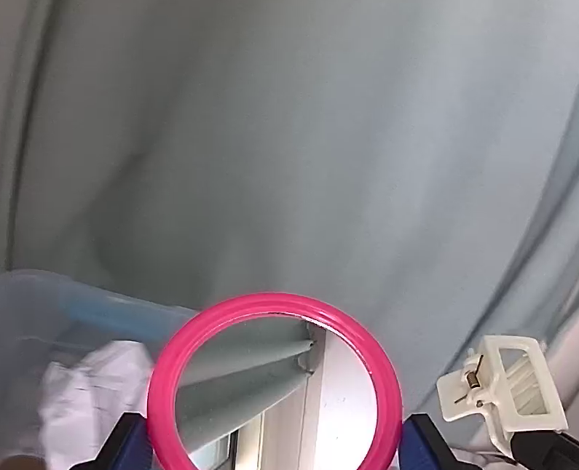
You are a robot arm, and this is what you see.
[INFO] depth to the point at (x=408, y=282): 40.9 centimeters.
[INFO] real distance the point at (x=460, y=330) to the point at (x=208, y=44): 35.4 centimeters.
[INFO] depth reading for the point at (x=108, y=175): 38.8 centimeters.
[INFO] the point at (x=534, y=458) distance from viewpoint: 14.2 centimeters.
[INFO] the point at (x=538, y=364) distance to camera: 16.8 centimeters.
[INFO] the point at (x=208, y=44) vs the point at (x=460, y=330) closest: The point at (x=208, y=44).
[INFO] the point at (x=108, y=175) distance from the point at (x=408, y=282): 29.5 centimeters.
